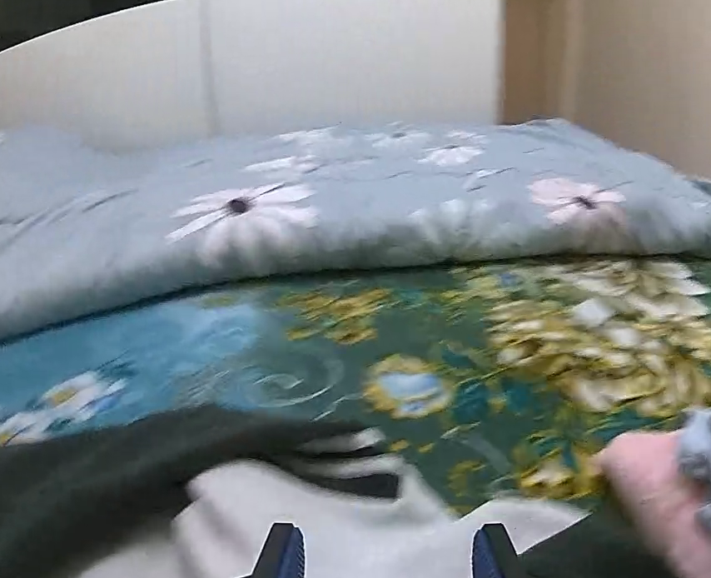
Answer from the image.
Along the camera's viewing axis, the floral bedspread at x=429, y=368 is forty-three centimetres out.
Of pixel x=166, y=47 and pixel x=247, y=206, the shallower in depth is pixel x=247, y=206.
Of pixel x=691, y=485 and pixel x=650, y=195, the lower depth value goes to pixel x=691, y=485.
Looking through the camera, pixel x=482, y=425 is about thirty-six centimetres away.
